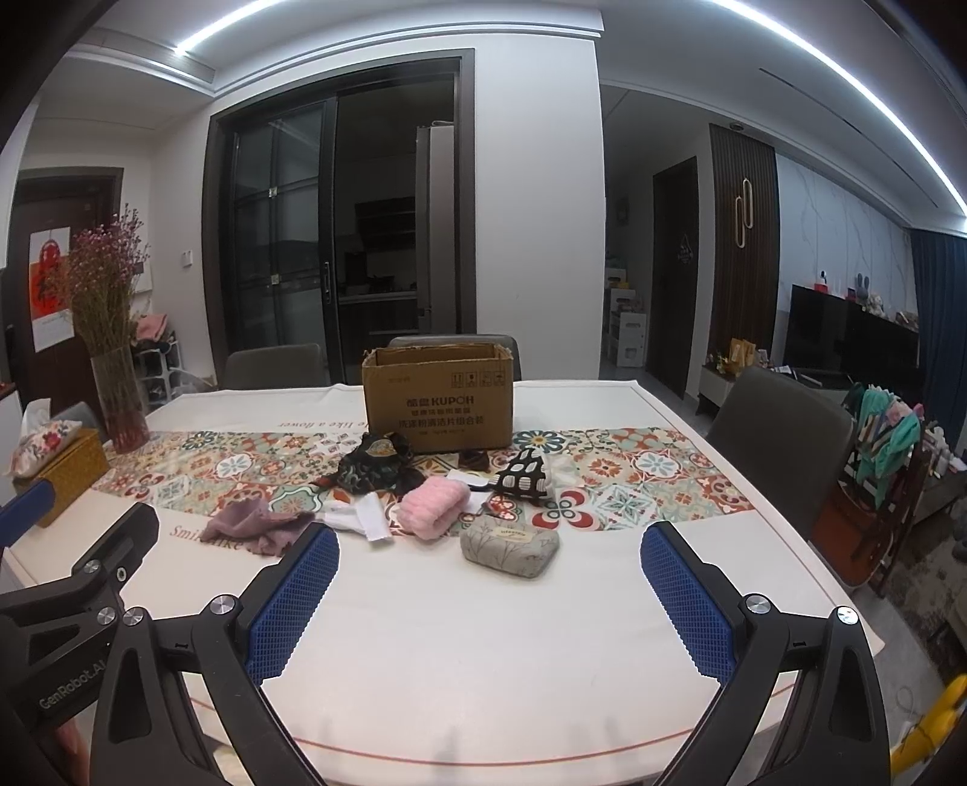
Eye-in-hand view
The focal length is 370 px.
Input: If the pink fluffy cloth at column 428, row 511 were tagged 'small' and the cardboard box at column 448, row 396 tagged 'large', would the tags be wrong?
Output: no
Input: If I'm setting the grey pouch down, will it need more room than the cardboard box at column 448, row 396?
Output: no
